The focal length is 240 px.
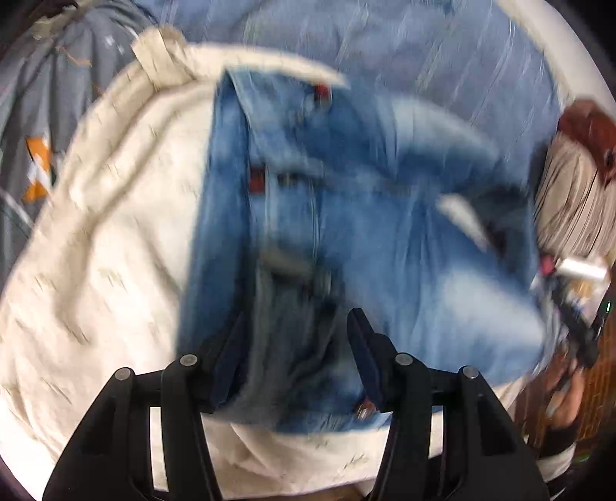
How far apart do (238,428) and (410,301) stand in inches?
6.58

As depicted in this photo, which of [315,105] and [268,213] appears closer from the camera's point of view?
[268,213]

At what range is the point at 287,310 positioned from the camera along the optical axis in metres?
0.151

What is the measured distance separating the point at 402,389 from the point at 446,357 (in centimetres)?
15.5

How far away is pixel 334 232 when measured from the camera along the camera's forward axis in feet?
0.590

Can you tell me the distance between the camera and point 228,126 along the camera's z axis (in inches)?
7.80

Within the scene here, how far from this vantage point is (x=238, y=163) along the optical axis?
0.186m

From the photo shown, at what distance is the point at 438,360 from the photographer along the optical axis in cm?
17.0

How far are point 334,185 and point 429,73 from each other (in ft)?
1.102

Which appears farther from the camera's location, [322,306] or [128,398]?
[322,306]

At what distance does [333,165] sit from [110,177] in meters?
0.216

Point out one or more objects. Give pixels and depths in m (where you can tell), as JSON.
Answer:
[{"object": "blue striped sheet", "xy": [385, 50]}, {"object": "cream blanket", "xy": [107, 246], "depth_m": 0.140}, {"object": "grey patterned cover", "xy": [42, 127]}]

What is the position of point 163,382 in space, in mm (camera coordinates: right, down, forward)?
(-46, 43, 62)

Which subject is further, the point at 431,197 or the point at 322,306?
the point at 431,197

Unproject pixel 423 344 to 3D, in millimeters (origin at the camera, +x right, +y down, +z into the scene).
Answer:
(107, 77, 172)

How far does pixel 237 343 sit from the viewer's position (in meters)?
0.097

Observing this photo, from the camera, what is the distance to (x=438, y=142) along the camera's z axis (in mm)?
255

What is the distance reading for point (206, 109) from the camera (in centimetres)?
22.2
